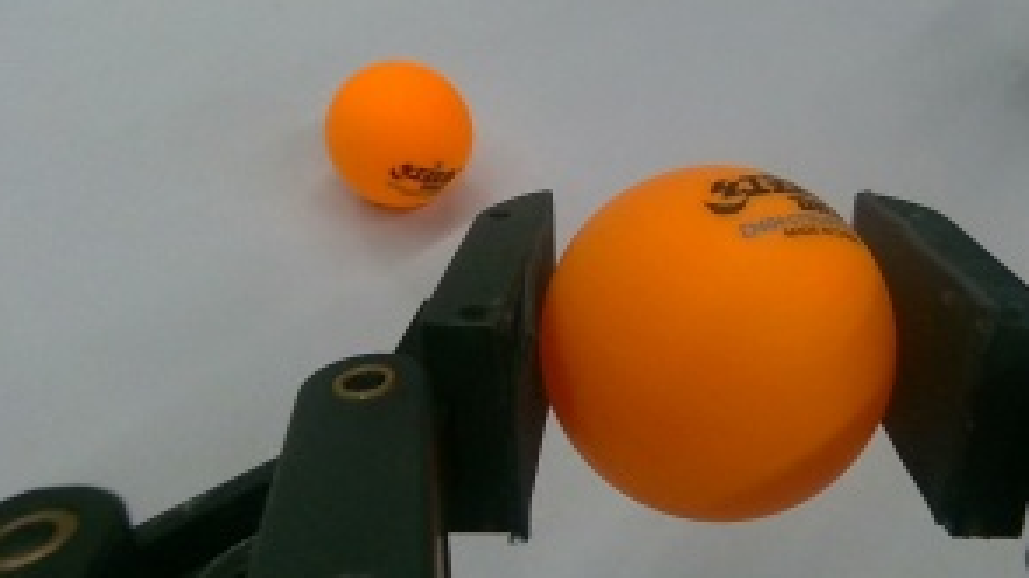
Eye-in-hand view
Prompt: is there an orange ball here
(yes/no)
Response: yes

